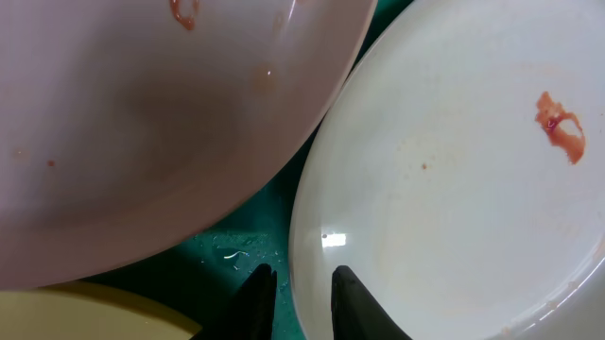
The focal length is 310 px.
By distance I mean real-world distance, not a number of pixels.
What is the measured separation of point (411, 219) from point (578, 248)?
0.102m

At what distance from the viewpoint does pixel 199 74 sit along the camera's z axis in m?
0.088

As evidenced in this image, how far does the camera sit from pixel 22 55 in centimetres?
7.8

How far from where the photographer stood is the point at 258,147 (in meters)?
0.092

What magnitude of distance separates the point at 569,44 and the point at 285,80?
10.6 centimetres

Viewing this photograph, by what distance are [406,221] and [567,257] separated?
0.330ft

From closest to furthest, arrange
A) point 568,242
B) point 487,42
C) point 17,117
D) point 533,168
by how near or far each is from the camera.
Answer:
point 17,117, point 487,42, point 533,168, point 568,242

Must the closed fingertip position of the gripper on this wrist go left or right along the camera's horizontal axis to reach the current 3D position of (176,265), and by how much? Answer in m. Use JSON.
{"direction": "left", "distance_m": 0.044}

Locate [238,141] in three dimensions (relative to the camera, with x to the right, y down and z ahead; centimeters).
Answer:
(-2.0, -0.9, 9.4)

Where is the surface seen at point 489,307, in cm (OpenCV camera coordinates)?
(9.1, 6.7, 14.9)

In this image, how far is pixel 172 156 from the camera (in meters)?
0.093

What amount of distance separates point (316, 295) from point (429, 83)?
0.086 m

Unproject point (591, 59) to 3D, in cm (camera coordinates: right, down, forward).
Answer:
(10.9, -4.2, 11.5)

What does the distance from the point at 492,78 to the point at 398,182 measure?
4.9 cm

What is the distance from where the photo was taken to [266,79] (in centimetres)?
9.1

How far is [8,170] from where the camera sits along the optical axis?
8.5 cm

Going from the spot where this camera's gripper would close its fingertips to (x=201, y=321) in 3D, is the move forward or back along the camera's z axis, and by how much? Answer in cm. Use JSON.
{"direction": "forward", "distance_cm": 2.2}

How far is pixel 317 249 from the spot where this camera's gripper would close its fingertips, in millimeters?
17

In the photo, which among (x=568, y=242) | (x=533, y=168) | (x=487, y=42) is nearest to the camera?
(x=487, y=42)

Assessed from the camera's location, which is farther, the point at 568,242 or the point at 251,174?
the point at 568,242

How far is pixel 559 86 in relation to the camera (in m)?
0.116

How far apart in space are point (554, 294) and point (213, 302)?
0.560ft

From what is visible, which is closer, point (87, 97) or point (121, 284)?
point (87, 97)

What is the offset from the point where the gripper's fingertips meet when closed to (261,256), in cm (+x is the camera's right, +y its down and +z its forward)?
(-1.5, -0.2, 2.0)

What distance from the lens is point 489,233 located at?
0.133m

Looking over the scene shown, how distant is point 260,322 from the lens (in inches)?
2.78
